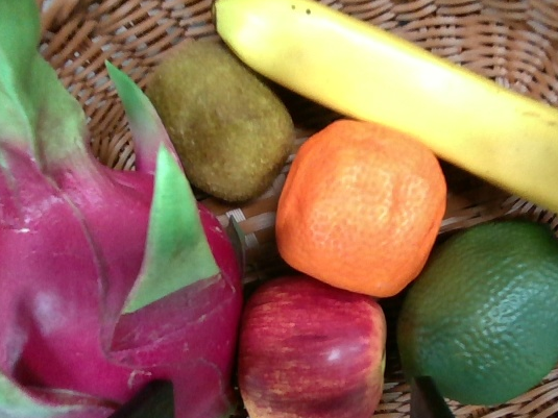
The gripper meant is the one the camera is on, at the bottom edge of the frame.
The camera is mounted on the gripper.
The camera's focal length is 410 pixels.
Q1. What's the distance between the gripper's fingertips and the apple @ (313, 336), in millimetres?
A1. 29

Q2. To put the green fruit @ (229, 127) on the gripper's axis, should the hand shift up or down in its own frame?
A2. up

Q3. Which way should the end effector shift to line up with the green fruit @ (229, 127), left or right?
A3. left

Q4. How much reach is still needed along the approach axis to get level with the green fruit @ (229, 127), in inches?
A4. 0.5

